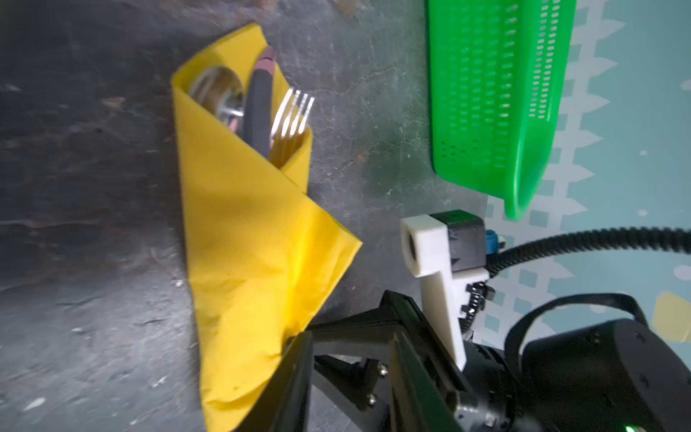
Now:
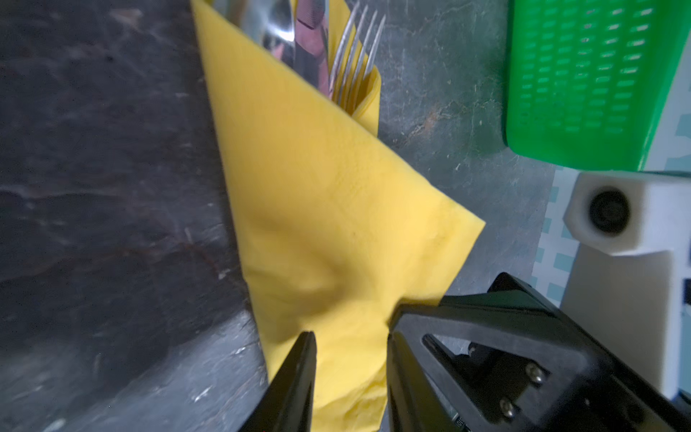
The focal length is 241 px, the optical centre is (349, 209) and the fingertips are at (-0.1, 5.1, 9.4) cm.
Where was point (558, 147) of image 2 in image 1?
[471, 176]
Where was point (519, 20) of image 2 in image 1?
[434, 78]
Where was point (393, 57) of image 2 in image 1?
[325, 112]
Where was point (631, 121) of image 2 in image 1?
[507, 160]
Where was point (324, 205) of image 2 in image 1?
[252, 236]
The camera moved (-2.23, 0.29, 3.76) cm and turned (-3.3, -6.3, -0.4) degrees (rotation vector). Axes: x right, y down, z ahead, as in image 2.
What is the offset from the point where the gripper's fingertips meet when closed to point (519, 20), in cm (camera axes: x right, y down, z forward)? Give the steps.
In image 1: (434, 78)
Lens distortion: small
Without the rotation = (434, 78) rotated by (3.3, 6.3, 0.4) degrees = (470, 53)
Disparity in x = 470 - 519 = -49 px
Pixels from centre = 470 - 349 = 121 px
Depth = (focal length * move right - pixels from centre * move ahead) / disparity = (241 * (-2.23) - 121 * 3.76) / (-49) = (-537.43 - 454.96) / (-49) = -992.39 / (-49) = 20.3 cm
Right of the camera: about 14.4 cm
Down from the camera: about -14.9 cm
Offset = (right, down, depth) - fingertips = (14.4, -14.9, 20.3) - (-0.1, 5.1, 9.4) = (14.5, -20.0, 10.9) cm
Between the fingers? no
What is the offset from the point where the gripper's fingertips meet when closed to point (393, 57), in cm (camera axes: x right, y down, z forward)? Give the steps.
In image 1: (325, 112)
Lens distortion: small
Without the rotation = (325, 112) rotated by (3.3, 6.3, 0.4) degrees = (352, 96)
Disparity in x = 352 - 393 = -41 px
Pixels from centre = 352 - 349 = 3 px
Depth = (focal length * move right - pixels from centre * move ahead) / disparity = (241 * (-2.23) - 3 * 3.76) / (-41) = (-537.43 - 11.28) / (-41) = -548.71 / (-41) = 13.4 cm
Right of the camera: about 2.5 cm
Down from the camera: about -7.9 cm
Offset = (right, down, depth) - fingertips = (2.5, -7.9, 13.4) - (-0.1, 5.1, 9.4) = (2.6, -13.0, 4.0) cm
Between the fingers? no
